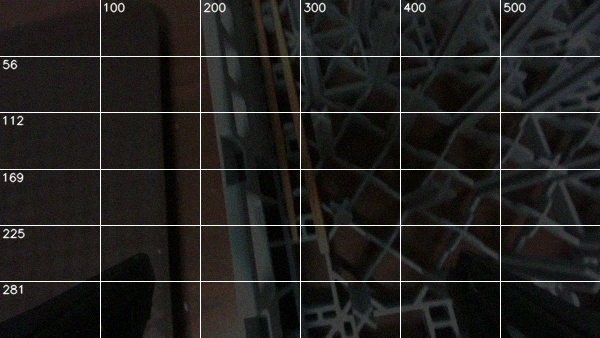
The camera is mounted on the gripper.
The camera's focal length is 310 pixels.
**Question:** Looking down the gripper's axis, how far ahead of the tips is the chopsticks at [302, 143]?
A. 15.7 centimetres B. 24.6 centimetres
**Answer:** A

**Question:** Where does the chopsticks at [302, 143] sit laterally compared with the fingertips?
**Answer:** 0.3 centimetres to the right

